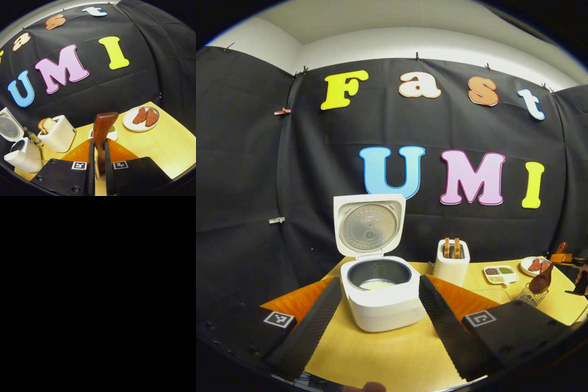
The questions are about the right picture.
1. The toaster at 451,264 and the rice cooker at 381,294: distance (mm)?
The real-world distance between the toaster at 451,264 and the rice cooker at 381,294 is approximately 321 mm.
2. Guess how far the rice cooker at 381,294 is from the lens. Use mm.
The rice cooker at 381,294 sits 345 mm from the camera.
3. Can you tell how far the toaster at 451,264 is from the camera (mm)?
The image puts the toaster at 451,264 at a depth of 557 mm.
